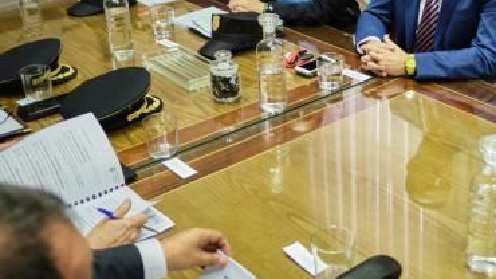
Prompt: For this image, determine the depth of the spiral bound notebook near (73, 173).
A) 1.8 metres
B) 1.0 metres
Response: A

Prompt: nearer the camera? point (433, 11) or point (205, 177)
A) point (433, 11)
B) point (205, 177)
Response: B

Prompt: distance the spiral bound notebook near (73, 173) and point (429, 30)
A) 0.6 metres
B) 0.3 metres
C) 0.1 metres
D) 1.2 metres
Response: D

Prompt: Depth of point (374, 66) from the viewer?
A) 2.3 metres
B) 1.1 metres
Response: A

Prompt: In three-dimensional space, how far apart are point (205, 177) and point (433, 11)?
A) 2.3 metres
B) 1.0 metres
Response: B

